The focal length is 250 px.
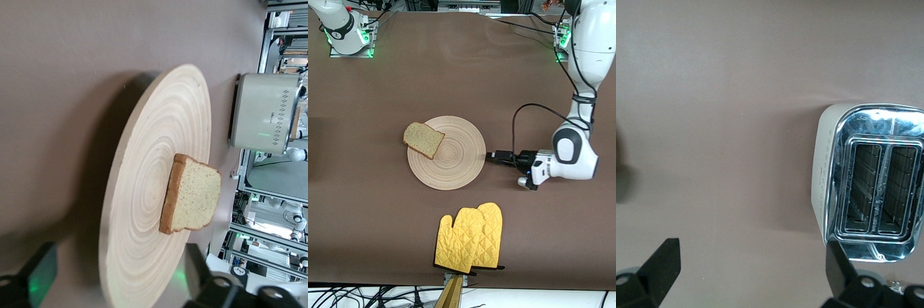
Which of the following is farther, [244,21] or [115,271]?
[244,21]

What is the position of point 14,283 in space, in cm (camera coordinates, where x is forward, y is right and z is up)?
(10.2, -6.1, -5.6)

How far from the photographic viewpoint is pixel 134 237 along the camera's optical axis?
0.284 metres

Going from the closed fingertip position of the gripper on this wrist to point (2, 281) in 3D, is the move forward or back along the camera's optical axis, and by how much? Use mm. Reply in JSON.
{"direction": "back", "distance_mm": 61}

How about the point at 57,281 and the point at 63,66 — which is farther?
the point at 57,281

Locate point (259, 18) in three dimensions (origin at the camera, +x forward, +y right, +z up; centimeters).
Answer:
(100.2, 40.9, 52.9)

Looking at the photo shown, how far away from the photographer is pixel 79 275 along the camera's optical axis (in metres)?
0.234

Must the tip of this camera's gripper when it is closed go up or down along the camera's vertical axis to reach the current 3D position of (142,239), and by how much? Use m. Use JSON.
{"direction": "down", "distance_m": 0.042}

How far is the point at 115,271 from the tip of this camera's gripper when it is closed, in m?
0.086

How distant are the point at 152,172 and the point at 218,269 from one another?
0.684m

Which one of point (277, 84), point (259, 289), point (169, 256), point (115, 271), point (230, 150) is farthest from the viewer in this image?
point (230, 150)

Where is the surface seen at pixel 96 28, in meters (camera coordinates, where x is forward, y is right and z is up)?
(0.195, -0.046, 0.100)

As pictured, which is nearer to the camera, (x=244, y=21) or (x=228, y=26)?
(x=228, y=26)

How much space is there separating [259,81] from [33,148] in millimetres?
754

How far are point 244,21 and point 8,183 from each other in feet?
2.681

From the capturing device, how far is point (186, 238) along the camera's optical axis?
0.417m

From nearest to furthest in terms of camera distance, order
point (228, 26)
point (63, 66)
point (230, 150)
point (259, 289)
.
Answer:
point (259, 289)
point (63, 66)
point (228, 26)
point (230, 150)

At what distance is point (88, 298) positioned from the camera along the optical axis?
255mm

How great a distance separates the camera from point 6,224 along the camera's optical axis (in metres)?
0.152

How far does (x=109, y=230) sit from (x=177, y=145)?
0.187 metres

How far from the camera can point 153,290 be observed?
0.325m

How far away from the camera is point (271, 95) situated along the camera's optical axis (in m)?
0.750

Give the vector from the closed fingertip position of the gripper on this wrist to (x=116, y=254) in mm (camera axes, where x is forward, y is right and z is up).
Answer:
(70, -14, -32)

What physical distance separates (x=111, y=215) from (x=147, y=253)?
0.162m

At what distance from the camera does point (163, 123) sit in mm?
285

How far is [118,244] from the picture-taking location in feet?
0.792

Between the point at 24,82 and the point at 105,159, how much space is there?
108 mm
